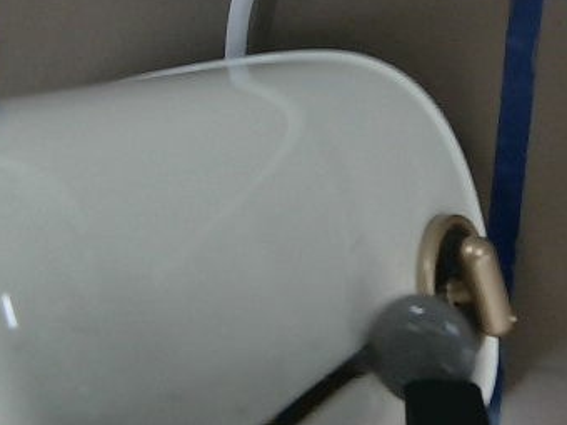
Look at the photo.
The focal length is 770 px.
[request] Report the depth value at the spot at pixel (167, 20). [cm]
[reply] 29 cm
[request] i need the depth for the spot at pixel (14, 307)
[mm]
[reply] 119 mm
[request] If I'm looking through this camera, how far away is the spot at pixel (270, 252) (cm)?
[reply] 15 cm
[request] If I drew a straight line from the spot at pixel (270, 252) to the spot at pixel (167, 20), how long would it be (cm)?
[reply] 16 cm
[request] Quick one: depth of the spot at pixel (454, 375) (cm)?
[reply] 17 cm
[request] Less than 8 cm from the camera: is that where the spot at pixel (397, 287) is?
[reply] No
